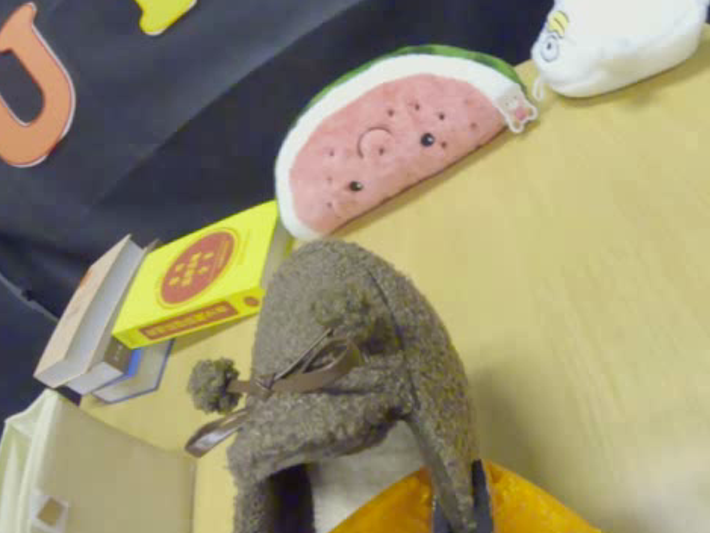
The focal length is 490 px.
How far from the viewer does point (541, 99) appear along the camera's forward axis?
1.521ft

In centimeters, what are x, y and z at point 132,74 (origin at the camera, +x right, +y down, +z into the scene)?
(-42.1, -36.9, 73.6)

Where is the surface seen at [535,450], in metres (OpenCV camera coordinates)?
(0.095, 0.121, 0.243)

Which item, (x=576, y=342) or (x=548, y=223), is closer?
(x=576, y=342)

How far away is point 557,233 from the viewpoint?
347mm

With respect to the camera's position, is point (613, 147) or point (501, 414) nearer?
point (501, 414)

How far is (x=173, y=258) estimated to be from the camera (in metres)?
0.652

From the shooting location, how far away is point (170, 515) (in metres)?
0.363

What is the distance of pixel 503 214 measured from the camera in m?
0.402

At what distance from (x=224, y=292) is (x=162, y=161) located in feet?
1.550

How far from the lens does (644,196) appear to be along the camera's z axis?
1.042ft

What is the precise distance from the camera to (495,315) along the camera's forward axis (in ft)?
1.086

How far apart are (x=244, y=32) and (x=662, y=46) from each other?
0.608m

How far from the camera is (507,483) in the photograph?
12.5cm

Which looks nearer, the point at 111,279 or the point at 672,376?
the point at 672,376

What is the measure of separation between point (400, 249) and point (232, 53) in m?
0.515

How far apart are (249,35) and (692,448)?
0.802m

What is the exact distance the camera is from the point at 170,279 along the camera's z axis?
0.613 metres

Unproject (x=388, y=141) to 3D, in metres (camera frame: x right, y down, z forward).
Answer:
(0.029, -0.140, 0.466)

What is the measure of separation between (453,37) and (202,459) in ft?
2.376

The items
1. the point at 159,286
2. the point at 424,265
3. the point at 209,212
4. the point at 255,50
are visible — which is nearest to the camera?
the point at 424,265

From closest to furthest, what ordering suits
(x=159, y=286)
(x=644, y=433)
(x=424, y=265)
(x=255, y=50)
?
(x=644, y=433) → (x=424, y=265) → (x=159, y=286) → (x=255, y=50)

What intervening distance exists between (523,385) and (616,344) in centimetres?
6.4
